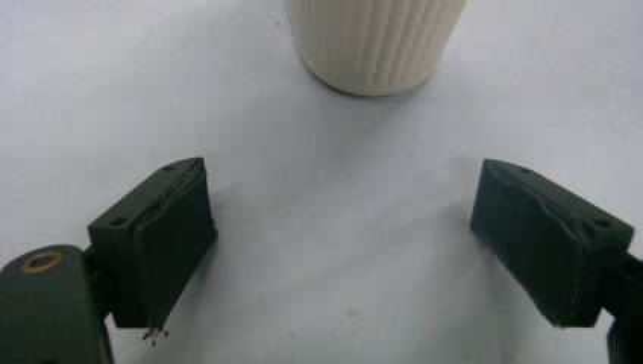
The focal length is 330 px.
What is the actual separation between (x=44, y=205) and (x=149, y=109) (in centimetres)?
4.5

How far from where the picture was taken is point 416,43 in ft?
0.339

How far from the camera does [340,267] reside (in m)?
0.098

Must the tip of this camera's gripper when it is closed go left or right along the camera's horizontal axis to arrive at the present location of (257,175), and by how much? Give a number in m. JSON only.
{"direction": "left", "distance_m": 0.031}

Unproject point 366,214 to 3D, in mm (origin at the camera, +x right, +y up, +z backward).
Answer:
(14, -10, -105)

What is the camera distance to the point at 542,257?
0.215ft

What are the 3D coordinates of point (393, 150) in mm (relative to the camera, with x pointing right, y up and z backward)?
(25, 11, -114)

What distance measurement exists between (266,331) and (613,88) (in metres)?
0.155

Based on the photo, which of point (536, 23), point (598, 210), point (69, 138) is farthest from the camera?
point (536, 23)

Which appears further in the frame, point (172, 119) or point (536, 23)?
point (536, 23)

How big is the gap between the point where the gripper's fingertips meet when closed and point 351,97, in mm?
35

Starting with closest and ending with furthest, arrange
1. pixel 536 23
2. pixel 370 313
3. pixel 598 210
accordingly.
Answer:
pixel 598 210 → pixel 370 313 → pixel 536 23

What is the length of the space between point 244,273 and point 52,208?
66 millimetres

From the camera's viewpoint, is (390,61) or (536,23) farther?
(536,23)

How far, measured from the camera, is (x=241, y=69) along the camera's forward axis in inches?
5.01

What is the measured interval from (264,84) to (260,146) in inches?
1.06

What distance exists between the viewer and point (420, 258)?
100 millimetres

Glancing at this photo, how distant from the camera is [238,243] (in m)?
0.100

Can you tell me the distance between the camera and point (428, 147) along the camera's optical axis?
11.5cm

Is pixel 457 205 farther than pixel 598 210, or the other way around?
pixel 457 205

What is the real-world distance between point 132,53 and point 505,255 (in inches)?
5.75

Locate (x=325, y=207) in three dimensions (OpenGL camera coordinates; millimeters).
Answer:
(1, -8, -106)

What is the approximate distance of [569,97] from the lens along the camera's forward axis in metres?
0.125

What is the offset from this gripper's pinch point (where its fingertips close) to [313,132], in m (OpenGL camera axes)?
(-0.013, 0.019, -0.005)

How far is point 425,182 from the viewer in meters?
0.110

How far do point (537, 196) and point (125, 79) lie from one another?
5.44 inches

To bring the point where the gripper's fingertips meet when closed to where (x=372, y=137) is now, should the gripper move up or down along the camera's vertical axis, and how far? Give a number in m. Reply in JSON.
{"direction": "up", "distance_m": 0.018}
